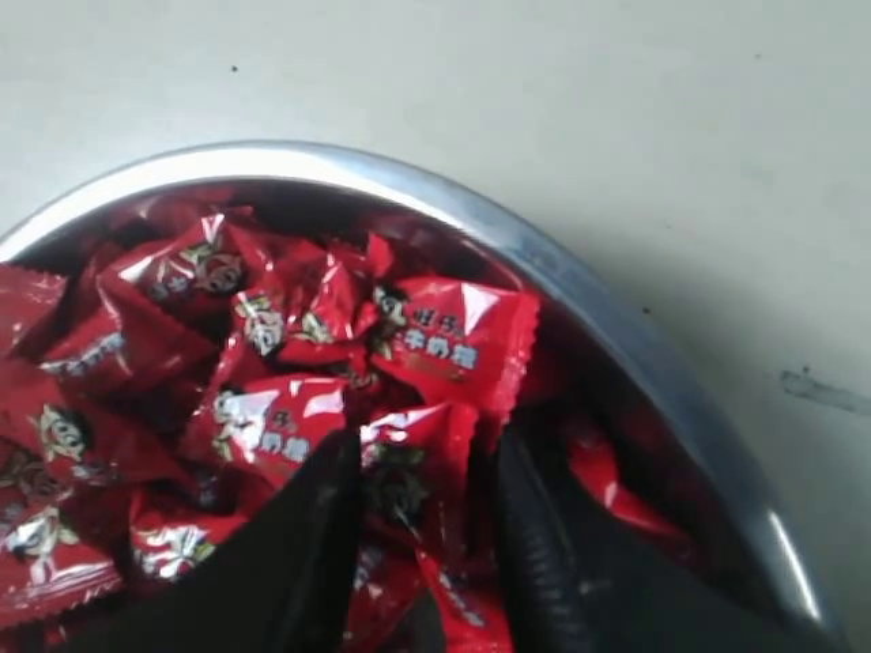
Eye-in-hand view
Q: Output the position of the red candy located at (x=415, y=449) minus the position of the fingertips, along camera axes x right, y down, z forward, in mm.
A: (-3, -4, 1)
